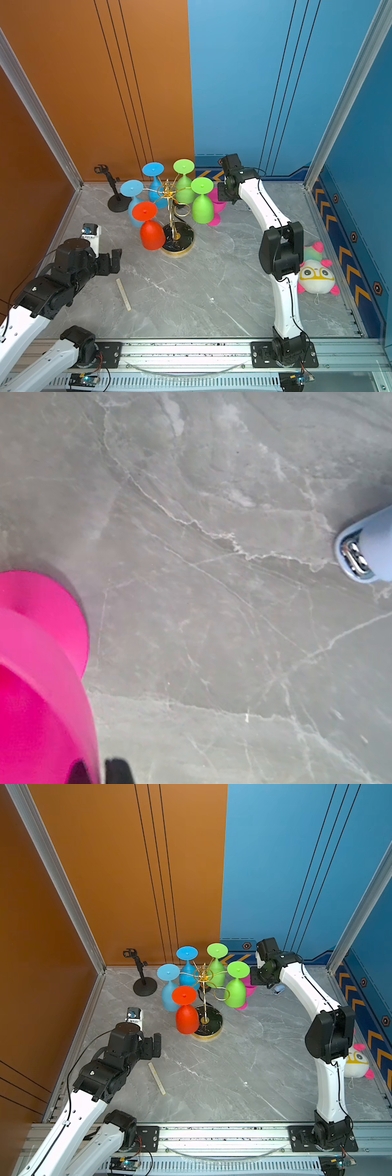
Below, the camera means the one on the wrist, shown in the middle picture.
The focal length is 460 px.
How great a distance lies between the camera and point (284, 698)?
262mm

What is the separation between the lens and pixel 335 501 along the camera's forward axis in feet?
0.859

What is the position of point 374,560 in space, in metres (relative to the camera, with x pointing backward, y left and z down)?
(-0.233, -0.079, -0.014)

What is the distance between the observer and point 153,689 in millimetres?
252

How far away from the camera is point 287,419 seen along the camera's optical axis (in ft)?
0.844

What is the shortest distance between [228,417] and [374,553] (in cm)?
9.8

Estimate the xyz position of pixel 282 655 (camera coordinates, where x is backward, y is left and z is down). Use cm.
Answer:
(-26.1, -4.2, 3.1)

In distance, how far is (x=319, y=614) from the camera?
263 millimetres

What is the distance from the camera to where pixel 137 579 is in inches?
9.80

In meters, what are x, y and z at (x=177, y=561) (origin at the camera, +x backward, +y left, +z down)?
(-0.251, 0.012, -0.015)

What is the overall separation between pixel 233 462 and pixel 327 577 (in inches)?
3.00

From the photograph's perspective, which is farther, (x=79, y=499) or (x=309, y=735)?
(x=309, y=735)

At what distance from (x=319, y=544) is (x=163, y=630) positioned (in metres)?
0.094

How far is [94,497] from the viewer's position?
244mm

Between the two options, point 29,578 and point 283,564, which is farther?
point 283,564

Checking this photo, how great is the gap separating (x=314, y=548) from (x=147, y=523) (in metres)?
0.090

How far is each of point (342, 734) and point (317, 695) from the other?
2.1cm

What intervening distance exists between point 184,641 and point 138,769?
2.63 inches

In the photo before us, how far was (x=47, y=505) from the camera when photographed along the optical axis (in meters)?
0.241

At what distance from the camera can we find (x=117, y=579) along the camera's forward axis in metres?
0.247
